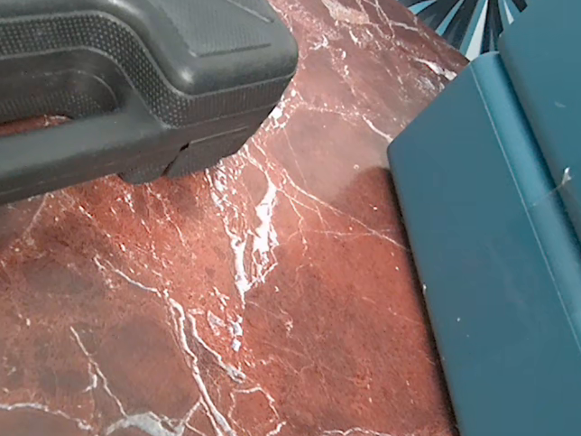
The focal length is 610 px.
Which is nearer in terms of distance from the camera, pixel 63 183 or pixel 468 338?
pixel 63 183

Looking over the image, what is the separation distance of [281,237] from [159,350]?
0.087m

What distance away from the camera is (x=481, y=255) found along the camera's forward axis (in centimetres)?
27.8

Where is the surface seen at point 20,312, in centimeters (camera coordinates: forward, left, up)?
(19.5, 9.3, -3.1)

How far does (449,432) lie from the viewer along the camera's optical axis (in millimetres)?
281

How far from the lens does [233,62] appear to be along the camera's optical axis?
225 mm

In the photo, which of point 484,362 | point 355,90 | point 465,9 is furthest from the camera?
point 465,9

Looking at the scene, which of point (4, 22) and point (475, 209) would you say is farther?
point (475, 209)

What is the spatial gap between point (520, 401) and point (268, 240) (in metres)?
0.114

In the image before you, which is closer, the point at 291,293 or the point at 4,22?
the point at 4,22

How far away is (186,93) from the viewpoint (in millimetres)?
212

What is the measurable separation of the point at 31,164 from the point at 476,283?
0.623ft

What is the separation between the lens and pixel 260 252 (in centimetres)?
27.4

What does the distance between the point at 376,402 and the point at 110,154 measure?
14.8 centimetres

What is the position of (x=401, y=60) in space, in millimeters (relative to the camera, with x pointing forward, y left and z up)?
(435, -68, 97)

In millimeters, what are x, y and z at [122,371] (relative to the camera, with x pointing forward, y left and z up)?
(206, 60, -51)

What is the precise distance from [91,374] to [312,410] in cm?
9.1

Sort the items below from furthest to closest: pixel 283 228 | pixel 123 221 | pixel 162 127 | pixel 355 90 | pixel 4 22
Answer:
pixel 355 90 → pixel 283 228 → pixel 123 221 → pixel 162 127 → pixel 4 22

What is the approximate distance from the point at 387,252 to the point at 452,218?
0.038 metres

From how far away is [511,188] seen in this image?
0.272 meters

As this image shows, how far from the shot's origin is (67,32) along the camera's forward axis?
0.667 feet

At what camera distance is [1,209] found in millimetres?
210

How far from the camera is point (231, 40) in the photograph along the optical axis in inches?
9.00
